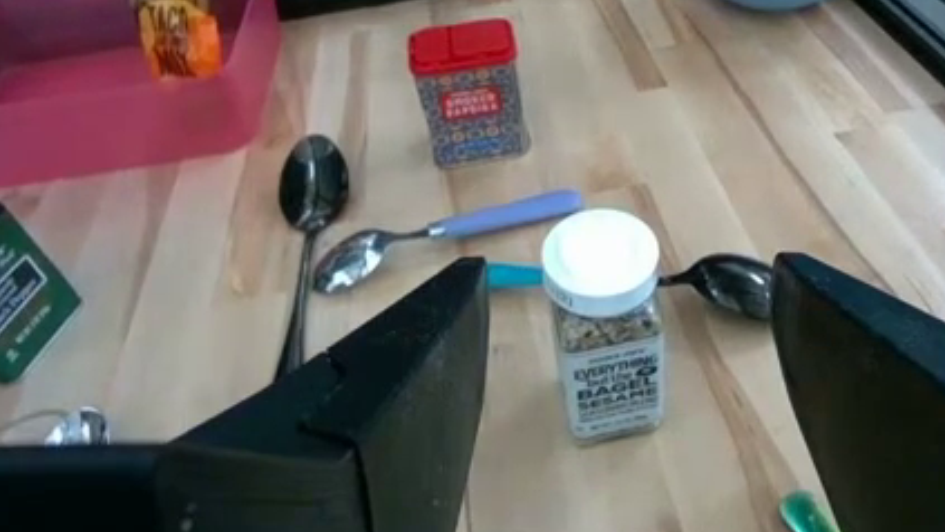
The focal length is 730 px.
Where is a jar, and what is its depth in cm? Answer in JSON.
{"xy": [597, 251], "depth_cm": 27.8}
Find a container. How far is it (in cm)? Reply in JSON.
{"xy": [459, 54], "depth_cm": 44.1}
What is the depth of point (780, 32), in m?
0.583
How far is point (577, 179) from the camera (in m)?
0.469
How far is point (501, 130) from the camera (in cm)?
47.6
